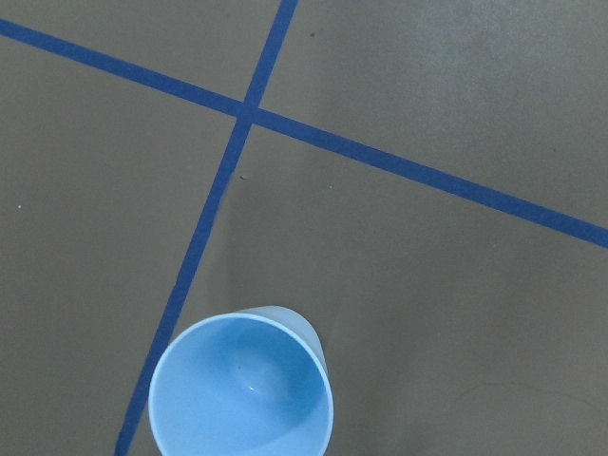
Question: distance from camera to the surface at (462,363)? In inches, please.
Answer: 9.8 in

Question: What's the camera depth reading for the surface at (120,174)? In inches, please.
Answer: 10.7 in

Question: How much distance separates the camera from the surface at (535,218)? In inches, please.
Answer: 9.7 in

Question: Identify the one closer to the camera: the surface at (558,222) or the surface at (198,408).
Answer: the surface at (198,408)

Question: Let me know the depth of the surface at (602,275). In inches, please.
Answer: 9.5 in

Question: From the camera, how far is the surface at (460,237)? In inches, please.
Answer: 9.8 in

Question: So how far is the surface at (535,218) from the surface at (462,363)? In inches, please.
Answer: 3.6 in

